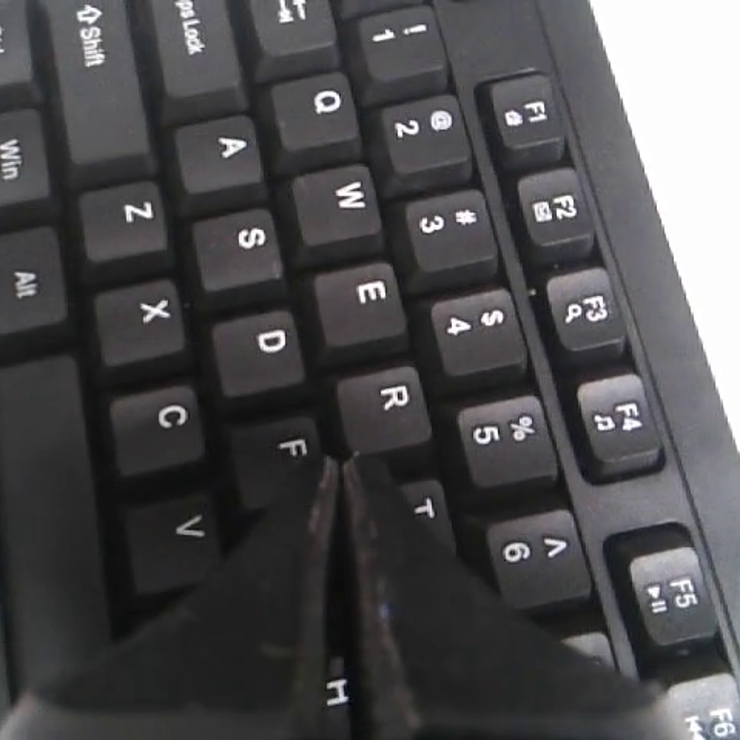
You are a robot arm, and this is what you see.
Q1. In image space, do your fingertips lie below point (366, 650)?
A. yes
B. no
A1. B. no

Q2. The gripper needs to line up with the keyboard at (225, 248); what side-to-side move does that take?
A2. left: 2.0 centimeters

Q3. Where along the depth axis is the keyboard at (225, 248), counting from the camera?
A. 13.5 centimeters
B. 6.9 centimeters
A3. A. 13.5 centimeters

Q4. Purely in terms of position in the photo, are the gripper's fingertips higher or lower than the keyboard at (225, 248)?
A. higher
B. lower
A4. B. lower

